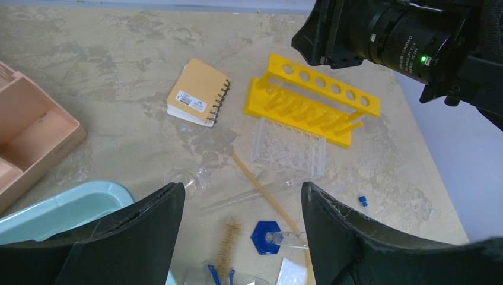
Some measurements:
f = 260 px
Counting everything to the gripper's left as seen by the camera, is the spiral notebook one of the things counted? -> yes
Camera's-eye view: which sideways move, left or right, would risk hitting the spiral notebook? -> left
